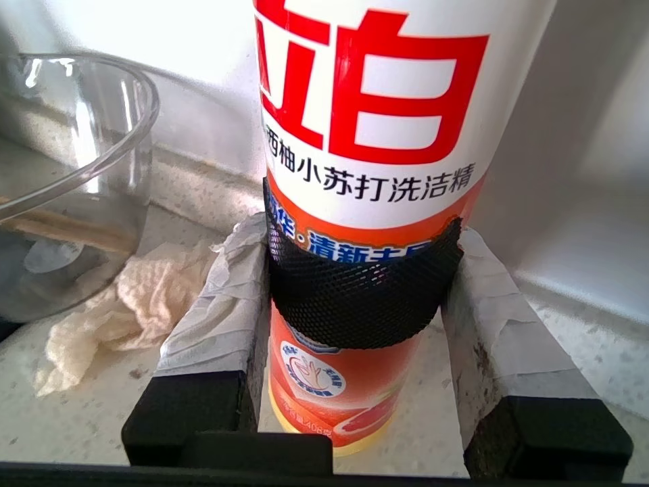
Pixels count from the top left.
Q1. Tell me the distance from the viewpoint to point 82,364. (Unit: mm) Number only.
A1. 210

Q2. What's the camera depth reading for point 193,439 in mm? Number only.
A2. 65

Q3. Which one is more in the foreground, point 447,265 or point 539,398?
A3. point 539,398

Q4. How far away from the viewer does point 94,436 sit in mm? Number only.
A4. 189

